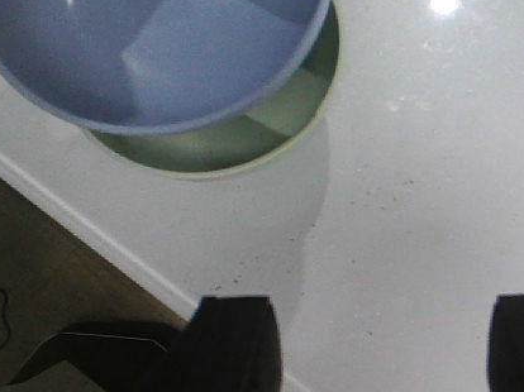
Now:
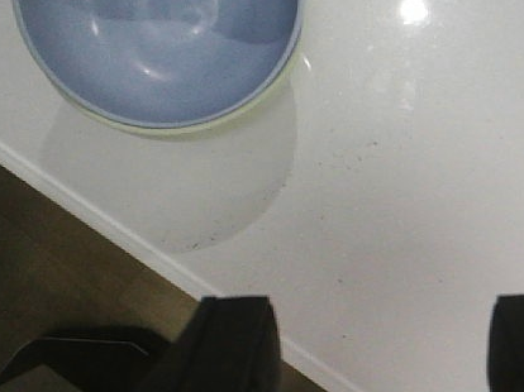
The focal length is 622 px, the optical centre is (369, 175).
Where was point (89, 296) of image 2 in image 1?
[111, 290]
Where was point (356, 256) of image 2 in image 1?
[387, 304]
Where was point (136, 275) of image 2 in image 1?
hidden
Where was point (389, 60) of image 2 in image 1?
[427, 91]
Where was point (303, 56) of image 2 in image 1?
[336, 85]
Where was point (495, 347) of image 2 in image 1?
on the gripper
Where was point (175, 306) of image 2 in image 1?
hidden
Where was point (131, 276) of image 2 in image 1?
hidden
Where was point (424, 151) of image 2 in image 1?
[462, 192]
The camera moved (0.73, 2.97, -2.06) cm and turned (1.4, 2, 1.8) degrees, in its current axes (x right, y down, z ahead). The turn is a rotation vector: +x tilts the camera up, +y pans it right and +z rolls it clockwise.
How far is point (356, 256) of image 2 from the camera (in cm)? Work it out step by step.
Same point in image 1: (387, 304)
Lens distortion: small
Without the rotation = (387, 304) rotated by (-1.4, -2, -1.8) degrees = (370, 320)
Disparity in y = 320 - 256 = 64 px
Pixels from centre = 320 - 175 = 145 px
Depth = (focal length * move down - pixels from centre * move ahead) / disparity = (622 * 2.97 - 145 * (-2.06)) / 64 = (1847.34 - (-298.7)) / 64 = 2146.04 / 64 = 33.5 cm
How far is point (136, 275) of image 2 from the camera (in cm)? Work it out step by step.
Same point in image 1: hidden, so can't triangulate
Depth ~ 112.6 cm
